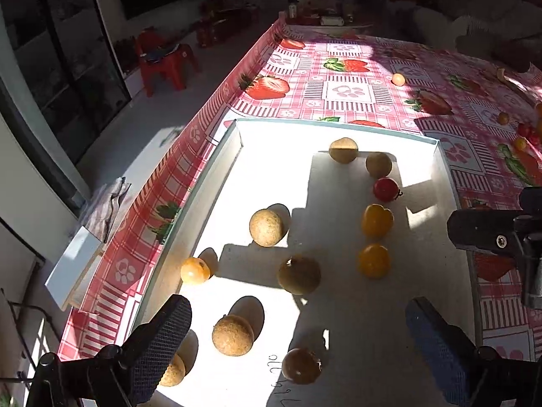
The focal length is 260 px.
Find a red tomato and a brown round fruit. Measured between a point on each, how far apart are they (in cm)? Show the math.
Red tomato: at (386, 190), depth ≈ 20.1 cm
Brown round fruit: at (299, 274), depth ≈ 15.5 cm
Gap in the image plane ≈ 9.2 cm
Depth gap = 20.1 − 15.5 = 4.6 cm
Total distance = √(gap in the image plane² + depth gap²) = √(9.2² + 4.6²) = 10.3 cm
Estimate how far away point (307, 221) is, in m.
0.203
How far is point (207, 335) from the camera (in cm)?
15.4
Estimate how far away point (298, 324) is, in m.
0.157
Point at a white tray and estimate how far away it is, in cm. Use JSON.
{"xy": [228, 154], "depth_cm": 23.8}
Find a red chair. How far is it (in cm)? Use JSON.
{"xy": [165, 61], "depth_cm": 144.2}
